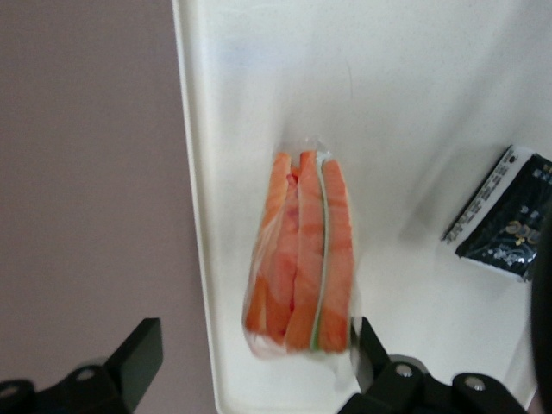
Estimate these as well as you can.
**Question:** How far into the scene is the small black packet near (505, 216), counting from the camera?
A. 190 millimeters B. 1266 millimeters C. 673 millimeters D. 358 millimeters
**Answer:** A.

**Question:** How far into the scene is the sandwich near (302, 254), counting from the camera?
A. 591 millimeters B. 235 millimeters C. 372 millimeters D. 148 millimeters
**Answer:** D.

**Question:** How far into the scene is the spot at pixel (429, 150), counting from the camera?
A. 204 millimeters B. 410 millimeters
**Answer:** A.

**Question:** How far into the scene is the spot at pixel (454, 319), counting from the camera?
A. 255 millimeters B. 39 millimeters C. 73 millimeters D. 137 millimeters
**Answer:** A.

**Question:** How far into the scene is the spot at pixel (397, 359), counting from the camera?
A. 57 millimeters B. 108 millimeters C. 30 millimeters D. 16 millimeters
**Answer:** B.

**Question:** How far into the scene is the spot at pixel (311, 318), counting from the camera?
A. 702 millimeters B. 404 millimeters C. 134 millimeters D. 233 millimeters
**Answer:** C.

